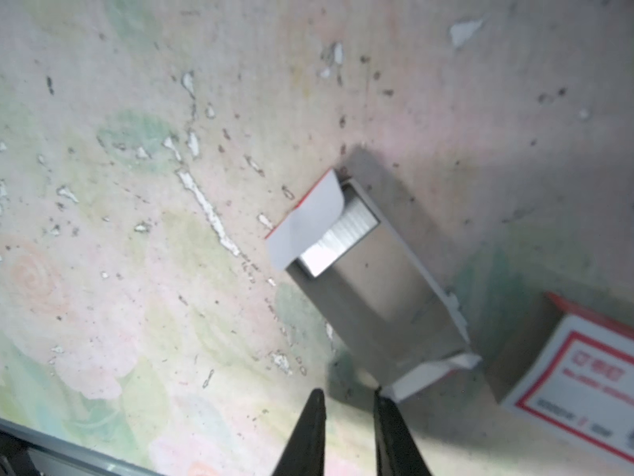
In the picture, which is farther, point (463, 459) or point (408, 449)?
point (463, 459)

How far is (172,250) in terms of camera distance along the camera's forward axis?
0.356ft

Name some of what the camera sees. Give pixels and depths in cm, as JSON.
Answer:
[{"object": "red-and-white box", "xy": [618, 383], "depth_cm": 5.2}, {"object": "table", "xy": [125, 207], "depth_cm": 11.1}, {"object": "open cardboard tray", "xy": [380, 296], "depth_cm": 8.1}]

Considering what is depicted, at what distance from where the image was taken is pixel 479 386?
0.08 metres

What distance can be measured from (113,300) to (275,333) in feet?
0.26

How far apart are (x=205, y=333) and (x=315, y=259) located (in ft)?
0.21

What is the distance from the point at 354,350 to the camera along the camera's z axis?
87 mm

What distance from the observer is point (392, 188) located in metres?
0.07

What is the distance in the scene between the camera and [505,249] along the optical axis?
6.5cm

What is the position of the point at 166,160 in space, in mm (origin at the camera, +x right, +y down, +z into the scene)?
(-50, -24, 98)

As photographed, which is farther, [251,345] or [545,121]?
[251,345]

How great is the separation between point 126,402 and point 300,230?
147 millimetres

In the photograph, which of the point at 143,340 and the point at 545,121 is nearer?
the point at 545,121

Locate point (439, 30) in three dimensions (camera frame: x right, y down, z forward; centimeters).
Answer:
(2.8, -4.4, 6.0)

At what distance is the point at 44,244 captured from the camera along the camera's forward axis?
13.6cm

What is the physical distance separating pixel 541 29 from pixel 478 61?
0.040 feet

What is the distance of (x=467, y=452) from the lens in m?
0.08

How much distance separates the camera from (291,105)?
0.08m
